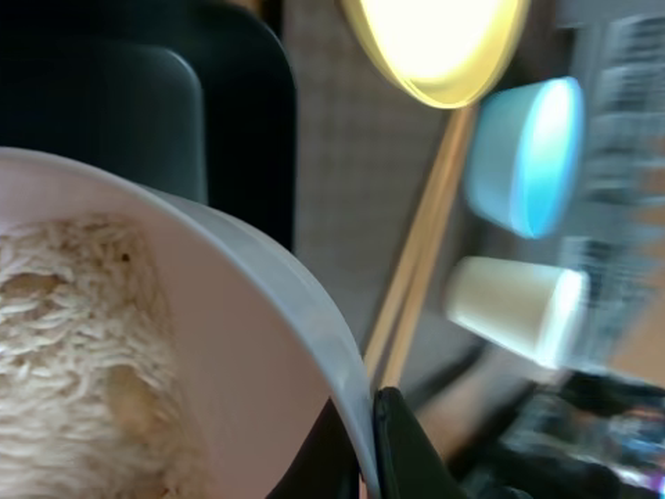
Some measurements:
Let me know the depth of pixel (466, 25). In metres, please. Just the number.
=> 0.283
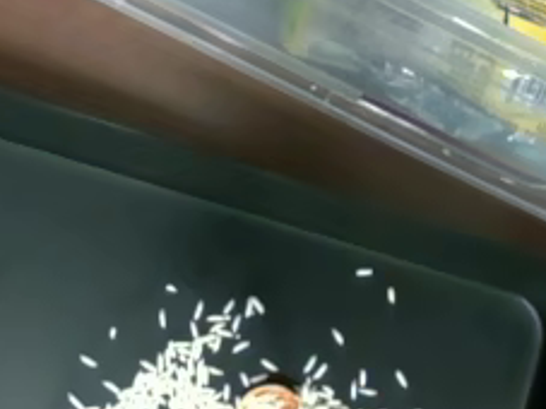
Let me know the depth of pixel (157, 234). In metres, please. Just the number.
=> 0.279
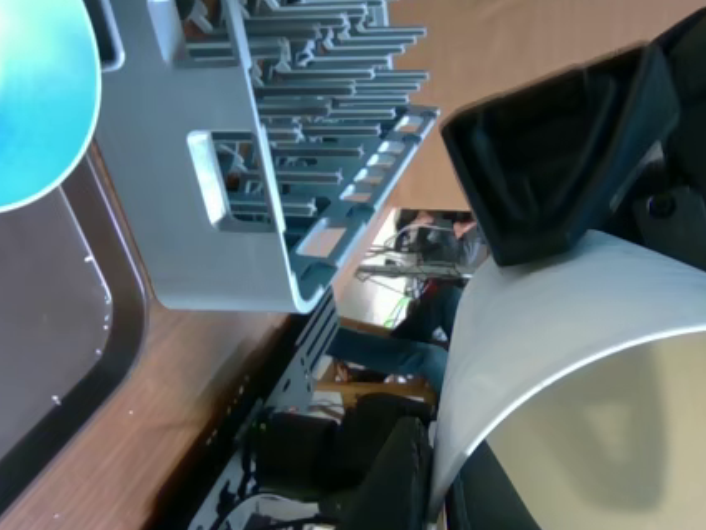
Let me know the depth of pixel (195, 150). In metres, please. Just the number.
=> 0.313
